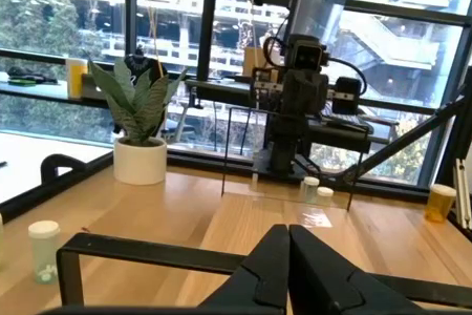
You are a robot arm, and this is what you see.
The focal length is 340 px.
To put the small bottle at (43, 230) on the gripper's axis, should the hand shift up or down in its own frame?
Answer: It's down.
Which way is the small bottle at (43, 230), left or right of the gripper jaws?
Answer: Confirmed: left.
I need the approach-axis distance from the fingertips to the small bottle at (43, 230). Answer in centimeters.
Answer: Still 20.3 cm.
